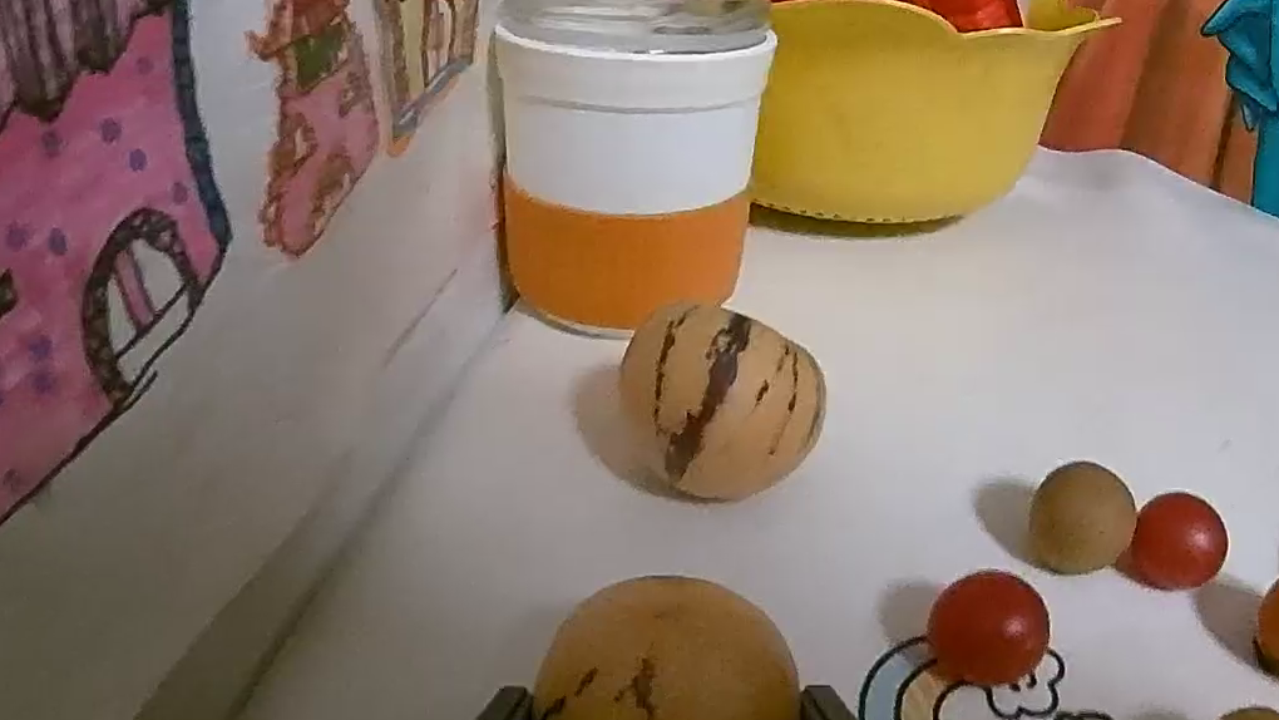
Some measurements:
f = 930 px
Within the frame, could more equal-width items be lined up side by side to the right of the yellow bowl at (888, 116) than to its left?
no
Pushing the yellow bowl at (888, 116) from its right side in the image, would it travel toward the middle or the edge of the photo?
the middle
